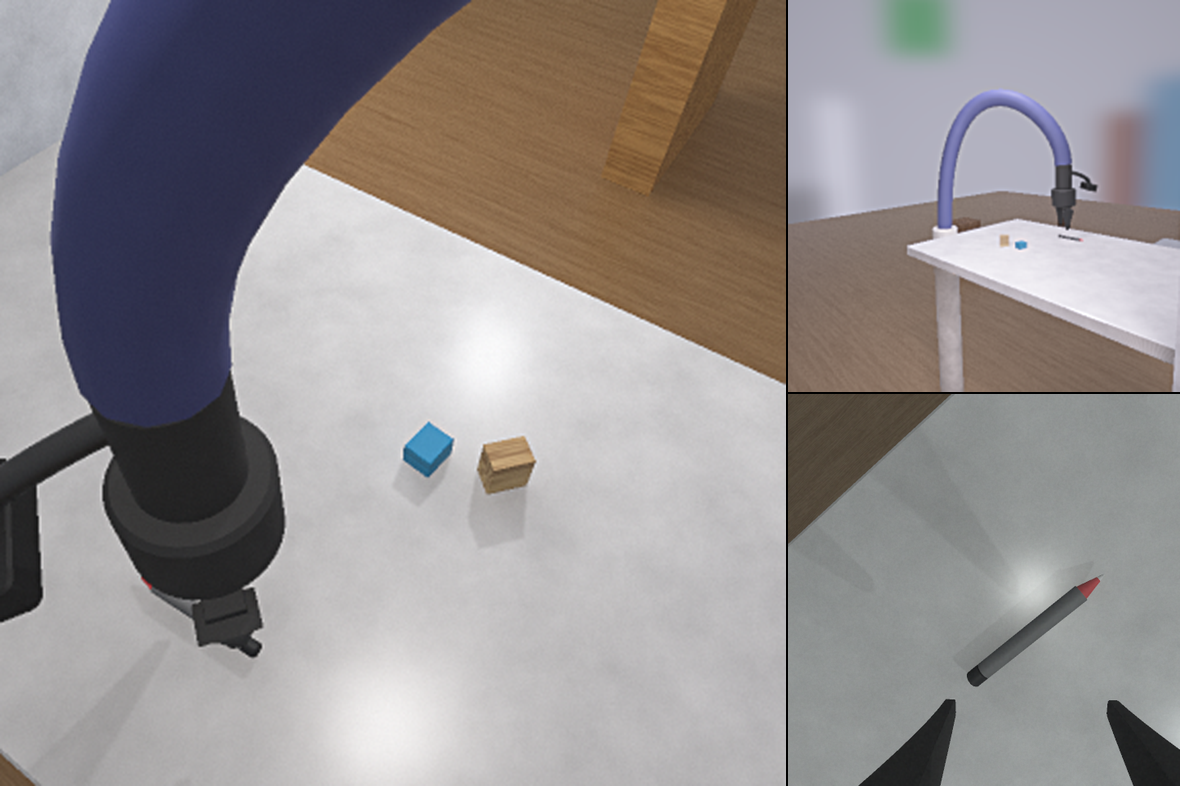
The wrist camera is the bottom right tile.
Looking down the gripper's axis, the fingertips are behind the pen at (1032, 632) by 3.1 centimeters.
